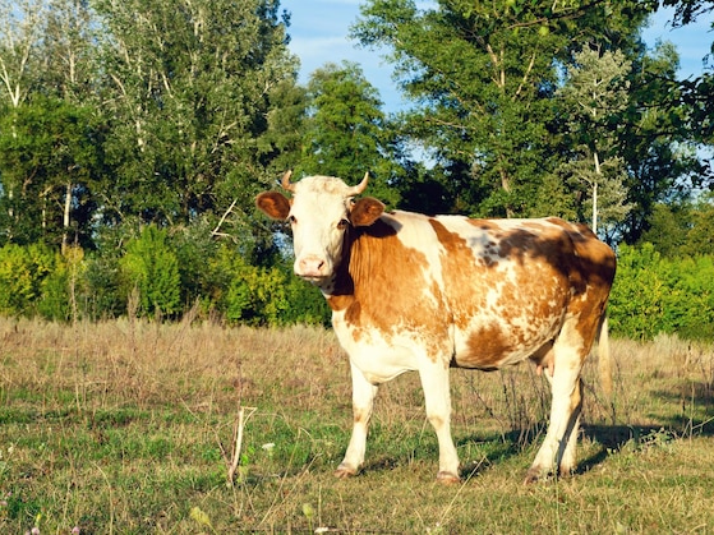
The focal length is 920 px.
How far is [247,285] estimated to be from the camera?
36.2m

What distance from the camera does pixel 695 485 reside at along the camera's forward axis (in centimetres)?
772

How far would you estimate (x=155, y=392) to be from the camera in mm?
13508

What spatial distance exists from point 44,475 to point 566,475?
4618mm

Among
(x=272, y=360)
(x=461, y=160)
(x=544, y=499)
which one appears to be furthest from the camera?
(x=461, y=160)

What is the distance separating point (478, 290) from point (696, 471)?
274cm

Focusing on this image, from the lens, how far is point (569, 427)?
8901mm

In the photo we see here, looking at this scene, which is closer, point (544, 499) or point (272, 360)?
point (544, 499)

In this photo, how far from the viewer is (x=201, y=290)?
35878 millimetres

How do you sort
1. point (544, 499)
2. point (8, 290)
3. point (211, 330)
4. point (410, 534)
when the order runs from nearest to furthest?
1. point (410, 534)
2. point (544, 499)
3. point (211, 330)
4. point (8, 290)

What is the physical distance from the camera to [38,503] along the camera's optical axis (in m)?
6.51

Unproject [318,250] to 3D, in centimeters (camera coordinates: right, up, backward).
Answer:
(-31, 13, -743)

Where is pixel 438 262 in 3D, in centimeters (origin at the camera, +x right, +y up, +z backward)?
(72, 5, -813)

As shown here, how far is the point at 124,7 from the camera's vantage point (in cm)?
4728

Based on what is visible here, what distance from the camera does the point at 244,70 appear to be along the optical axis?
50.2 m

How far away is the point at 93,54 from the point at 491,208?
72.2 ft

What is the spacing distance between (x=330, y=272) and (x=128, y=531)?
8.62ft

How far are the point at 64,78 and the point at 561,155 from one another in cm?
2706

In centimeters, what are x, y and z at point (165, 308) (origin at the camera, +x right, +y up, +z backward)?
(-663, -141, -3190)

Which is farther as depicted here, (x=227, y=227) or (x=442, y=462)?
(x=227, y=227)

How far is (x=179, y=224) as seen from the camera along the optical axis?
48287mm

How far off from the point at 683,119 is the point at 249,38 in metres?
41.4
